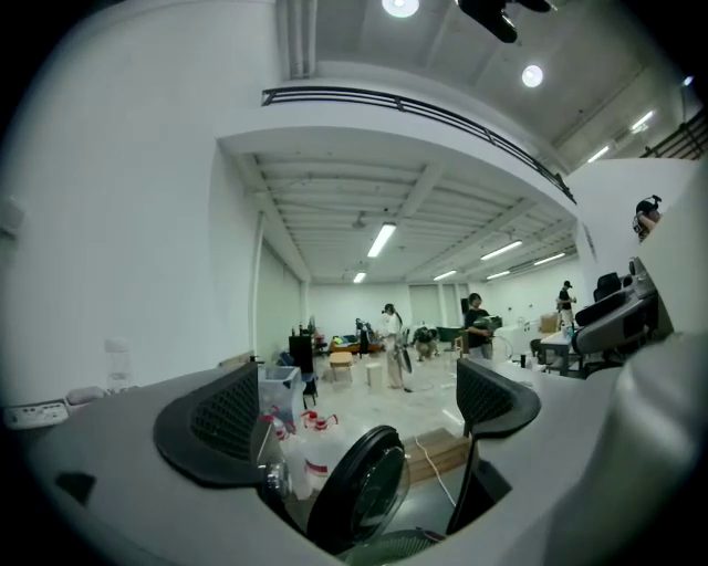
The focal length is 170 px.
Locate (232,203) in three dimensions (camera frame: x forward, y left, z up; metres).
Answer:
(1.281, 1.185, 0.744)

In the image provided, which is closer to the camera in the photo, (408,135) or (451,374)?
(408,135)

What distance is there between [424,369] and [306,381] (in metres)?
2.756

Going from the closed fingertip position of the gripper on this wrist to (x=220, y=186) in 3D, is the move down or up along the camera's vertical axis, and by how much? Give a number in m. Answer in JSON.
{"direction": "up", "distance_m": 0.853}

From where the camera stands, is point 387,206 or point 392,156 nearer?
point 392,156

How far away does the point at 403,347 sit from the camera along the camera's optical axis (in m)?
2.854

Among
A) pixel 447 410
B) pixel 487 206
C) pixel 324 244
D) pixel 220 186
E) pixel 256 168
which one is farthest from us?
pixel 324 244

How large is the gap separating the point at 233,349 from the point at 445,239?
4107mm

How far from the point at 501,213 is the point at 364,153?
2.760 m

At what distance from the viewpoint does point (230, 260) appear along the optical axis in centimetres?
133.5

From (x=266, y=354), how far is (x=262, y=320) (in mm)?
573

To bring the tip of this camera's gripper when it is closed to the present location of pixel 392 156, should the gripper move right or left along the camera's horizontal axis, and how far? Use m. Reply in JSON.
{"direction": "right", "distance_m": 0.290}

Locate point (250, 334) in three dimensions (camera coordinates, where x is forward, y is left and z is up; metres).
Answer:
(1.652, 1.211, -0.589)

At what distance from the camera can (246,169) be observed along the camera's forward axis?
1272 mm

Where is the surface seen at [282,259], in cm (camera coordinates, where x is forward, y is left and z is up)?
(358.0, 170.9, 52.4)

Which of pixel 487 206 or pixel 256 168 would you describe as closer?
pixel 256 168

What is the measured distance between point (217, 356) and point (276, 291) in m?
2.217

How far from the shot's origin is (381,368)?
3.067 m

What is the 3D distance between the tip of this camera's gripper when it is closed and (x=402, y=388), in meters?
3.306

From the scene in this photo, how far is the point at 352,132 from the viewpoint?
1016mm

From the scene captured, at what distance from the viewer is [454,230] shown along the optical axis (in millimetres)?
3033

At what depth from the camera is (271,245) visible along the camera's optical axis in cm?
290.2

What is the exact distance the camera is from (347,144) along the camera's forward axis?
1.126m

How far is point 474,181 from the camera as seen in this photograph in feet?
5.727

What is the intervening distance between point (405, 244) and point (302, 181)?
8.619 feet

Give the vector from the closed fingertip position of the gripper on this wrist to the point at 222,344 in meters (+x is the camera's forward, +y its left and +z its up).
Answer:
(1.025, 1.145, -0.470)

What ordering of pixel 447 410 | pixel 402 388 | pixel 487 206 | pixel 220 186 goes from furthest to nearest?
1. pixel 402 388
2. pixel 487 206
3. pixel 447 410
4. pixel 220 186
